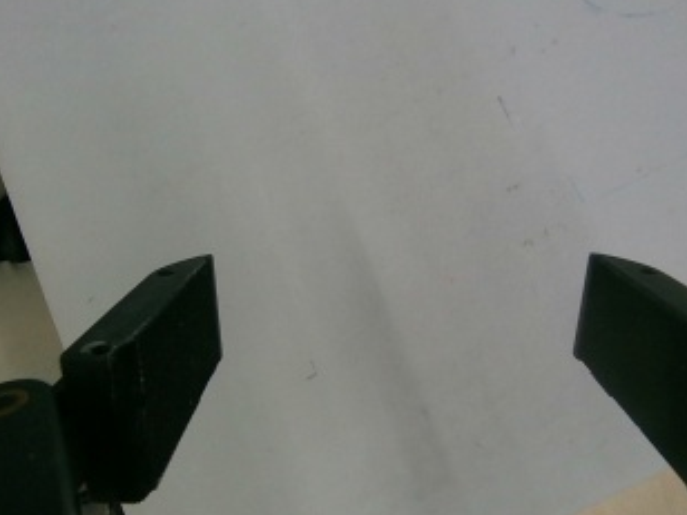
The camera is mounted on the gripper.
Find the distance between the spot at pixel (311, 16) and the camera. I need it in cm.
24.4cm.
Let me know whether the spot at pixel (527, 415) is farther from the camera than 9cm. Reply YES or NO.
YES.
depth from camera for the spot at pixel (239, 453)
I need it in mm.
216mm.
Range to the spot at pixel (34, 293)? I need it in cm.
37.0cm.
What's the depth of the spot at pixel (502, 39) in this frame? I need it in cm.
24.0cm.
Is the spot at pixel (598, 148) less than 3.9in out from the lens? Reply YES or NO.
NO.
